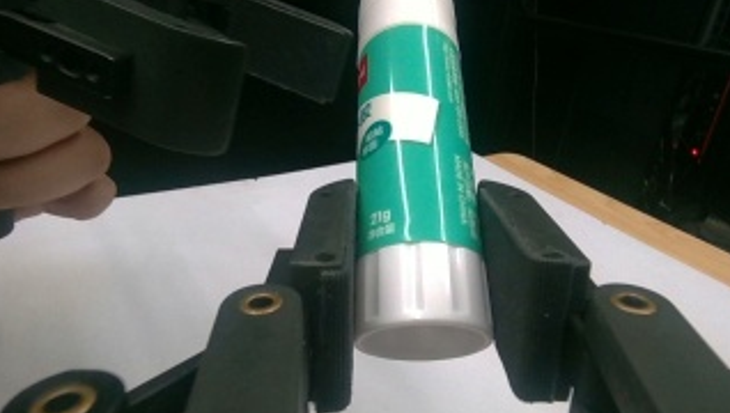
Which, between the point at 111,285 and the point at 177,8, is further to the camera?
the point at 111,285

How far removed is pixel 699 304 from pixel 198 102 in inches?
14.92

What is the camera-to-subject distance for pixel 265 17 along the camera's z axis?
0.515 feet

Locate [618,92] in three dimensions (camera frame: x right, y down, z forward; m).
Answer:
(0.704, -0.316, 1.371)

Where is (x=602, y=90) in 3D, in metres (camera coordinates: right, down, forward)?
(0.658, -0.322, 1.370)

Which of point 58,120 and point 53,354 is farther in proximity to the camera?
point 53,354

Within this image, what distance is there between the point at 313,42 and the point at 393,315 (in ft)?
0.37

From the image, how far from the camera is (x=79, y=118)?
0.517 ft

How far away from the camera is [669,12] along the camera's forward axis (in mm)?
1258

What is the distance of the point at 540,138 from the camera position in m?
1.47

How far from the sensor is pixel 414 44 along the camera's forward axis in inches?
3.89

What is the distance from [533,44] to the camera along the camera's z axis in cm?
136.6

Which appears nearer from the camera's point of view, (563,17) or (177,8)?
(177,8)

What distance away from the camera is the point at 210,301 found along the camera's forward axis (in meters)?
0.30

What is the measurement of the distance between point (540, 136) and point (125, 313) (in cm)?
138.1

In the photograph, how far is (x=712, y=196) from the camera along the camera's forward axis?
1900 mm

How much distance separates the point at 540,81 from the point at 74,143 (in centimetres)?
142.0

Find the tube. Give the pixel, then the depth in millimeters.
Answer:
(416, 177), 83 millimeters
